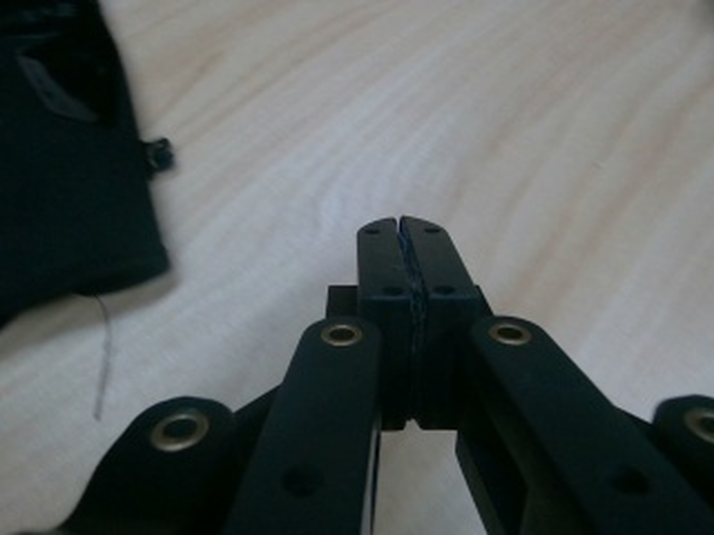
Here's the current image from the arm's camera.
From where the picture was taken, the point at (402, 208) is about 15.1 cm away.
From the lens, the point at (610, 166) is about 15.9 cm away.
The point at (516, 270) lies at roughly 14.3 cm from the camera.
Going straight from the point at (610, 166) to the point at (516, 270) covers 5.3 cm.
